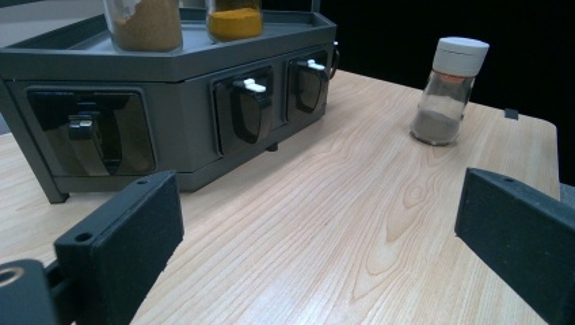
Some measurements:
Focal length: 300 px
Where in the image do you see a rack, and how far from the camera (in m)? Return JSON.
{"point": [183, 67], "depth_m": 0.25}
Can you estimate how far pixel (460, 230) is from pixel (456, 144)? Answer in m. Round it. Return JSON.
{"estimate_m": 0.40}
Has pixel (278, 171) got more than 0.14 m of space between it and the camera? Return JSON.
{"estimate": true}
